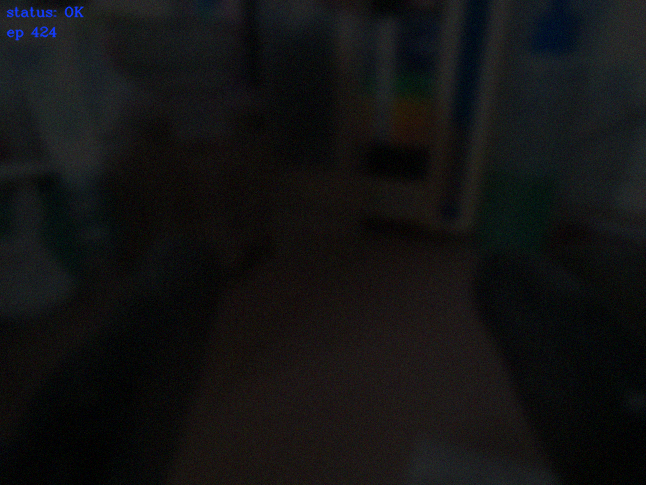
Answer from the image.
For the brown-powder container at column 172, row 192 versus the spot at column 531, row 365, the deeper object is the brown-powder container at column 172, row 192.
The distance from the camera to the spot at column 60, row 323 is 0.298 m.
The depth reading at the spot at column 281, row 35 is 0.291 m.
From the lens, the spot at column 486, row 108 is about 0.332 m away.
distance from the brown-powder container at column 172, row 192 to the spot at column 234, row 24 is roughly 0.133 m
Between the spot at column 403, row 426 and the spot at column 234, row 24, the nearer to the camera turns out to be the spot at column 403, row 426.
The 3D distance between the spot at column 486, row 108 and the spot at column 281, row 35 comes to 0.173 m.
